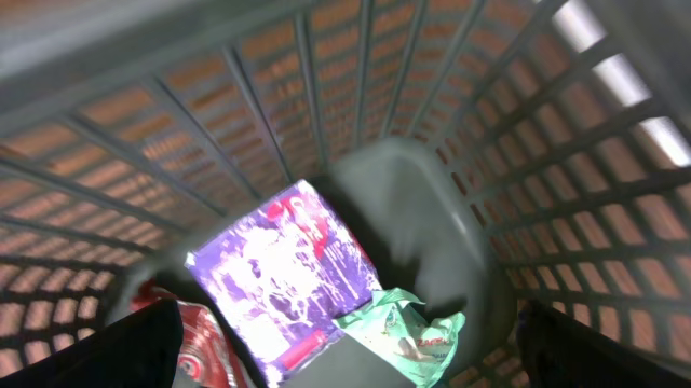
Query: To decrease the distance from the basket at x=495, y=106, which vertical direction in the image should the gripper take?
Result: Up
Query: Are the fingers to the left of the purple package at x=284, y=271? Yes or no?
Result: No
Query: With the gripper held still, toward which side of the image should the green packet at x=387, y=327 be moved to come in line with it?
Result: Left
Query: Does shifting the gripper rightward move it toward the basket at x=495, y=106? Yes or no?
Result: Yes
